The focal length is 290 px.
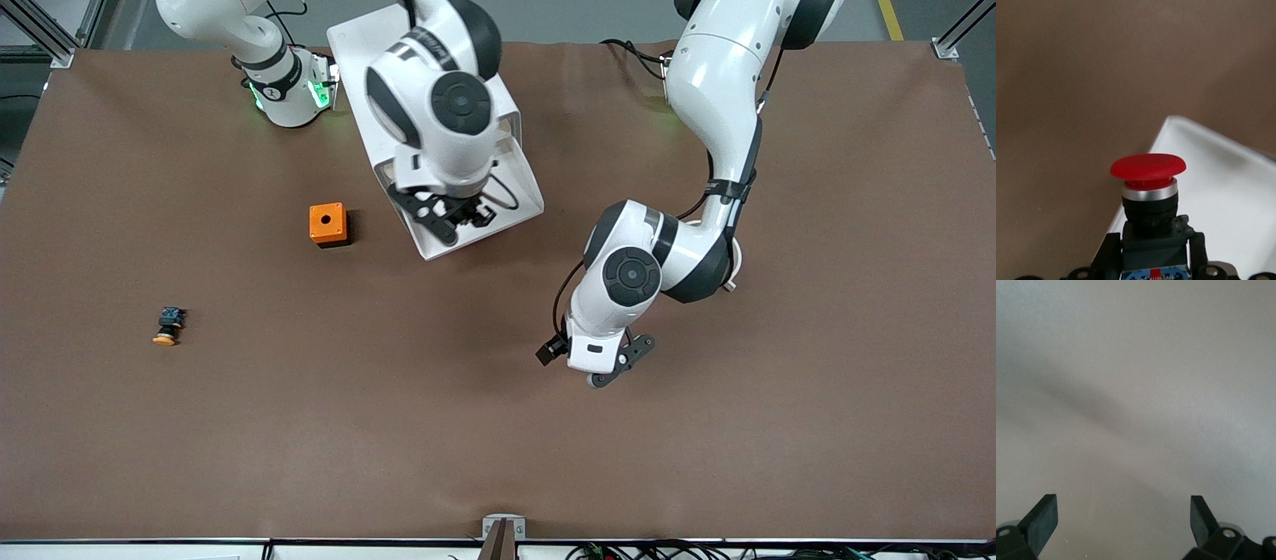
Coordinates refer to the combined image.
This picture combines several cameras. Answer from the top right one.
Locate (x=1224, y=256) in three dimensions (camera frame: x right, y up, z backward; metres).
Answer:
(0.100, -0.133, -0.322)

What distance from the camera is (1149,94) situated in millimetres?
399

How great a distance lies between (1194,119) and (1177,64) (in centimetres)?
8.0

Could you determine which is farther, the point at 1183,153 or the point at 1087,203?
the point at 1087,203

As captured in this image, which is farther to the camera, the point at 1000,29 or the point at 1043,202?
the point at 1043,202

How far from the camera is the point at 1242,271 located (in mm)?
323

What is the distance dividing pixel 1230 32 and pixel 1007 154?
1.118ft

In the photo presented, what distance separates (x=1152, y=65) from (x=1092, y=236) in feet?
0.84

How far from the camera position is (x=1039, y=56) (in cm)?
38.5

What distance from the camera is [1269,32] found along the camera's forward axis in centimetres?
39.2

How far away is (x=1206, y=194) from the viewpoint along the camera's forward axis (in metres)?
0.32

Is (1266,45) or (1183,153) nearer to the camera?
(1183,153)

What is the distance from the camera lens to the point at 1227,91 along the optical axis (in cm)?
40.3

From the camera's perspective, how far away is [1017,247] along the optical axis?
42.5 centimetres

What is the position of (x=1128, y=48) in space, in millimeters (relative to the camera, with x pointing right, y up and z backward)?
(-10, 120, -388)

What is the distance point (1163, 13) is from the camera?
382mm

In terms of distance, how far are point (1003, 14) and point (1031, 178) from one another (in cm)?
20.8
